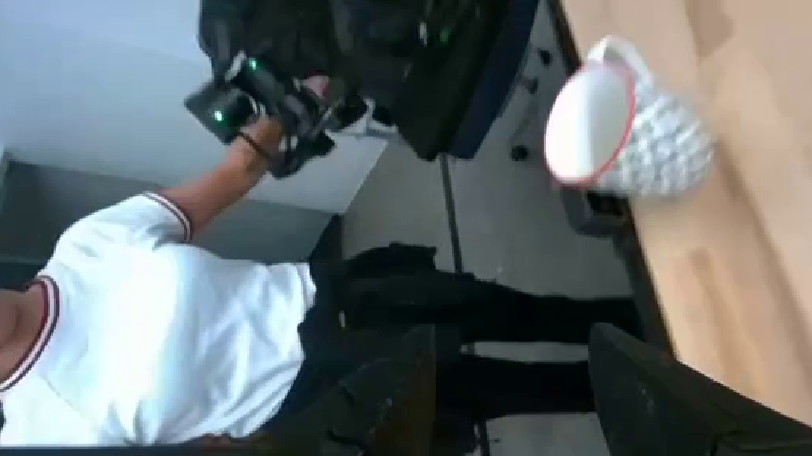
How far is it, along the gripper's heading, from the fingertips to the grey-patterned white mug at (626, 139)? Use cm. Answer in a sentence. Answer: To be level with the grey-patterned white mug at (626, 139), the gripper must still advance 20.9 centimeters.
How far should you strafe to line up with the grey-patterned white mug at (626, 139)? Use cm. Answer in a sentence. Answer: The left-right offset of the grey-patterned white mug at (626, 139) with respect to the end effector is 8.8 centimeters right.
